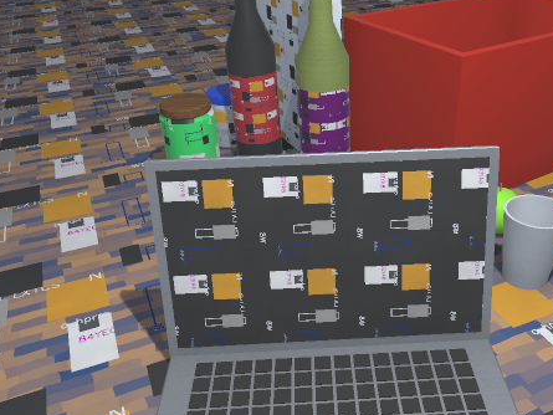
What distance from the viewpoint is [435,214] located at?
514 millimetres

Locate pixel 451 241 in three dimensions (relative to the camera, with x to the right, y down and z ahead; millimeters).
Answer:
(167, 32, 521)

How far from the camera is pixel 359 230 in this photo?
522 millimetres

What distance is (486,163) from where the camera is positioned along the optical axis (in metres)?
0.500

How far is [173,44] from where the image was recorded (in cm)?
162.7

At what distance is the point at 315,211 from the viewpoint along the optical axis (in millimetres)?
520

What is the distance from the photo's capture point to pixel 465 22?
0.964 m

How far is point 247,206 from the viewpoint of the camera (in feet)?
1.711

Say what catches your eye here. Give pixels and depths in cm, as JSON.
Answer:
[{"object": "bottle", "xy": [322, 75], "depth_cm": 77.5}, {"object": "cup", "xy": [532, 242], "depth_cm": 58.1}, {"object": "laptop", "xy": [332, 377], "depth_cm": 52.3}]

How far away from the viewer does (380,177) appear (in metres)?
0.508
